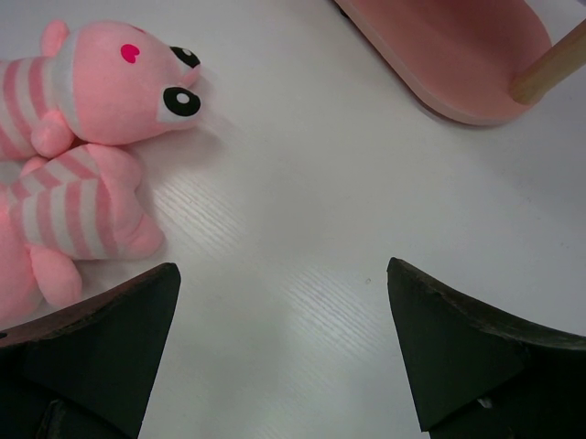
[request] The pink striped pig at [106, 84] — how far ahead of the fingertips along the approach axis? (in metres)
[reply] approx. 0.164 m
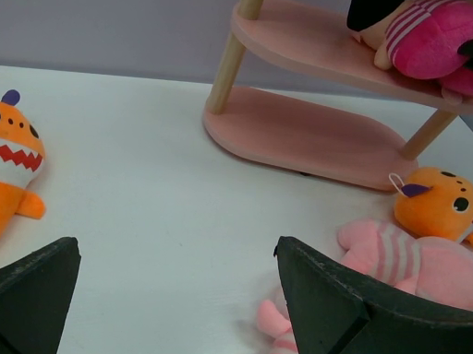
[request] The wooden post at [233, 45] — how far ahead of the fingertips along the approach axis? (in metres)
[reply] approx. 0.413 m
